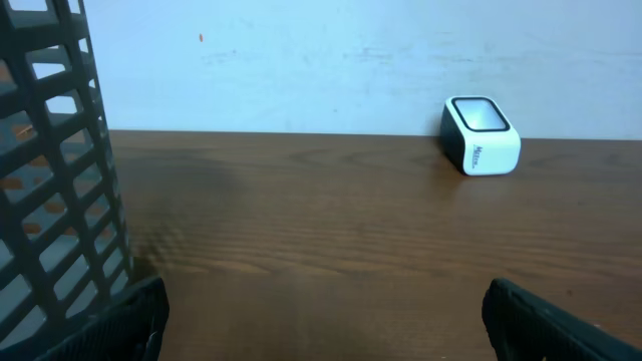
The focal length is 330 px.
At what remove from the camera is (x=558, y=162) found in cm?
53.1

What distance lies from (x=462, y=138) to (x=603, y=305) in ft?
0.840

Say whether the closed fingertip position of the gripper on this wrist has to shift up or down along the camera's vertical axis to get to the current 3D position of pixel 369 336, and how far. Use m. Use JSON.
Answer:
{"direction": "down", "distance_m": 0.093}

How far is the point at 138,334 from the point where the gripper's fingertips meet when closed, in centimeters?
4.9

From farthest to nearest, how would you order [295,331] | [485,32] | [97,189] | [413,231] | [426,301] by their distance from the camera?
[485,32]
[413,231]
[426,301]
[295,331]
[97,189]

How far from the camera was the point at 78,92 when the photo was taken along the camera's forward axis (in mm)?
180

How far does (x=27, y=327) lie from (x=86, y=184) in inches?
3.23

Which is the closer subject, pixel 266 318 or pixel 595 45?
pixel 266 318

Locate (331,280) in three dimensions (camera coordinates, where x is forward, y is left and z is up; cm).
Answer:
(31.4, -0.8, -9.6)

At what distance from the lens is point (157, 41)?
21.35 inches

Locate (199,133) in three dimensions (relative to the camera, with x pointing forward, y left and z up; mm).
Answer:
(610, 233, 88)

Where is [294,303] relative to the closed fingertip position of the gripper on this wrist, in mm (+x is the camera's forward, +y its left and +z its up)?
(195, 25, -76)

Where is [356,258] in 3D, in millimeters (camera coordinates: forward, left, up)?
(339, -34, -81)

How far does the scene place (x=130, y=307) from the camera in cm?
8.0

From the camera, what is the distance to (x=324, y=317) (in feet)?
0.912

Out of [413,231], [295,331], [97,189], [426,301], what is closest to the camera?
[97,189]

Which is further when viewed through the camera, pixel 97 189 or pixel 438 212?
pixel 438 212

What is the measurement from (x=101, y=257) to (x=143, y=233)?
0.158 meters

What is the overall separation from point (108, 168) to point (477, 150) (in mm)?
446

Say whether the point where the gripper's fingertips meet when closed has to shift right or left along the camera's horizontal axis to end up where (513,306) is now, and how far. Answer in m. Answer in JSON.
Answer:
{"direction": "right", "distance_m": 0.048}

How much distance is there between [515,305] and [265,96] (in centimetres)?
56.0

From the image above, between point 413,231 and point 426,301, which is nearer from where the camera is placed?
point 426,301

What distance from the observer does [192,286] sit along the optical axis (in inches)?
11.99

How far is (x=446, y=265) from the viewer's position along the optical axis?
33.2cm

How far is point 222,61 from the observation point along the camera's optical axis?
0.557 m

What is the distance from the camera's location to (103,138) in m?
0.209

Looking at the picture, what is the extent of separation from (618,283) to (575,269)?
35mm
